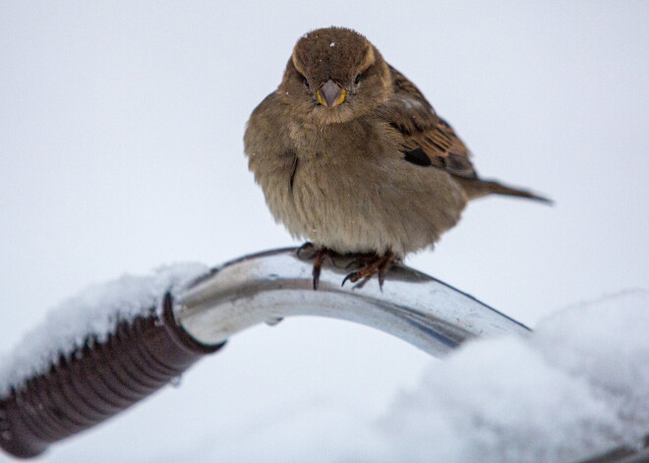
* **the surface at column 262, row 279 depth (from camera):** 358 mm.
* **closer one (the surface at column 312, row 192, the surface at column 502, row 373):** The surface at column 502, row 373.
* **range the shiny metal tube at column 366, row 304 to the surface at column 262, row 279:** 38 mm.
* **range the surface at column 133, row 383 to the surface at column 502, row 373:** 160 mm.
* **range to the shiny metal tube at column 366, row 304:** 346 mm.
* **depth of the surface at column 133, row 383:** 372 mm.
